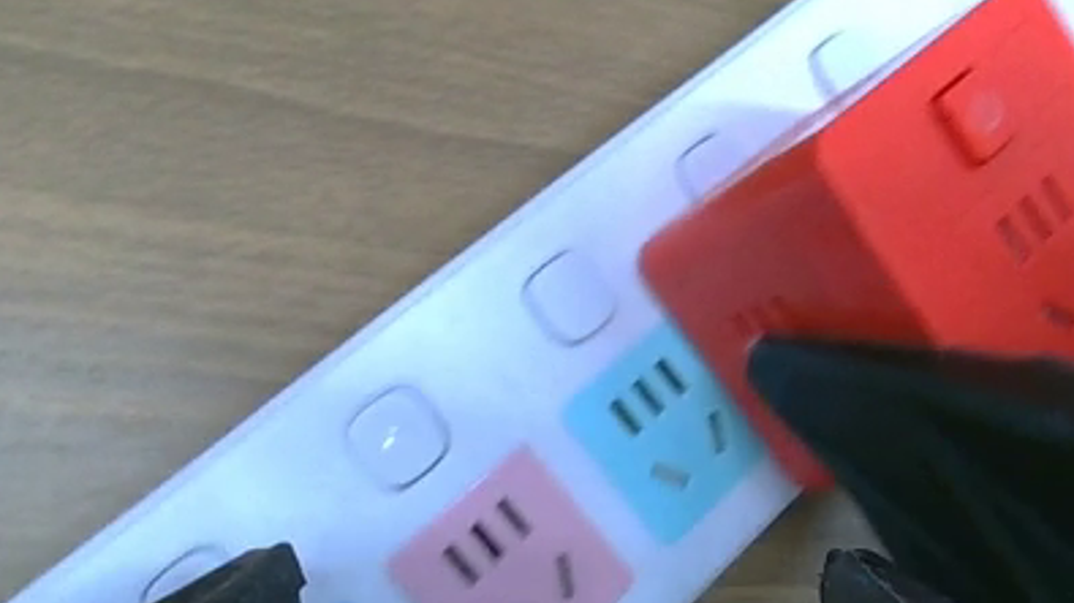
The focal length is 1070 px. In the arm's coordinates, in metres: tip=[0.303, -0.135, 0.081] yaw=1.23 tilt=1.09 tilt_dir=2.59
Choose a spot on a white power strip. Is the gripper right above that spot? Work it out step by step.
White power strip: pixel (507, 484)
Going straight down, the gripper lands at: (490, 579)
Offset right in the picture ≈ 0.003 m
Offset up in the picture ≈ 0.017 m
Picture right, in the arm's axes = (cos(yaw), sin(yaw)) = (cos(1.23), sin(1.23)) = (0.334, 0.942)
Picture up, in the arm's axes = (-sin(yaw), cos(yaw)) = (-0.942, 0.334)
Move = offset right · picture right + offset up · picture up = 0.003 · (0.334, 0.942) + 0.017 · (-0.942, 0.334) = (-0.015, 0.009) m
New position = tip + move = (0.303, -0.135) + (-0.015, 0.009) = (0.288, -0.126) m
Distance to move = √((-0.015)² + 0.009²) = 0.017 m
Lined up (within 0.02 m)? 0.017 < 0.02, so yes
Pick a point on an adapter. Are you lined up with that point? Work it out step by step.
Adapter: pixel (972, 205)
Going straight down, the gripper lands at: (490, 579)
Offset right in the picture ≈ 0.057 m
Offset up in the picture ≈ 0.053 m
Picture right, in the arm's axes = (cos(yaw), sin(yaw)) = (cos(1.23), sin(1.23)) = (0.334, 0.942)
Picture up, in the arm's axes = (-sin(yaw), cos(yaw)) = (-0.942, 0.334)
Move = offset right · picture right + offset up · picture up = 0.057 · (0.334, 0.942) + 0.053 · (-0.942, 0.334) = (-0.031, 0.071) m
New position = tip + move = (0.303, -0.135) + (-0.031, 0.071) = (0.272, -0.064) m
Distance to move = √((-0.031)² + 0.071²) = 0.077 m
Lined up (within 0.02 m)? 0.077 ≥ 0.02, so no
